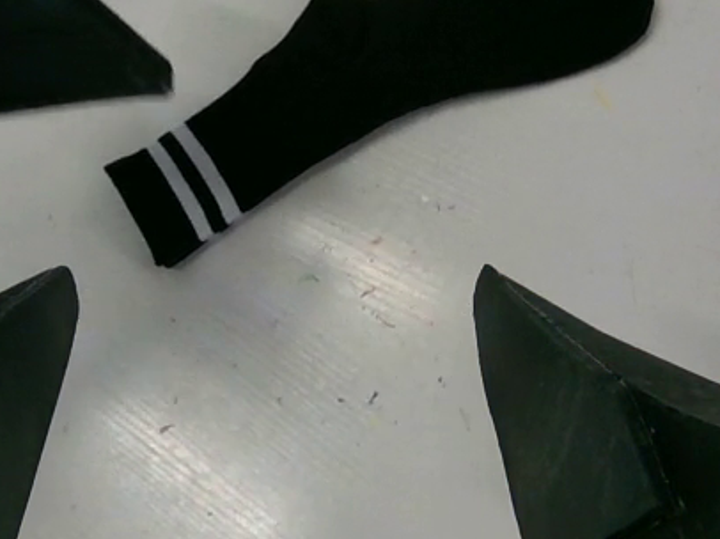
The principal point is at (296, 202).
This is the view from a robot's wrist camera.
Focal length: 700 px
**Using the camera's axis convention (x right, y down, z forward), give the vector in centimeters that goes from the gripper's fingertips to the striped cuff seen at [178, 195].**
(-6.2, -2.2, 24.7)

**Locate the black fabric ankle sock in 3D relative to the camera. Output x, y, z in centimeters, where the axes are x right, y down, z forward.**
(12.8, -10.0, 37.0)

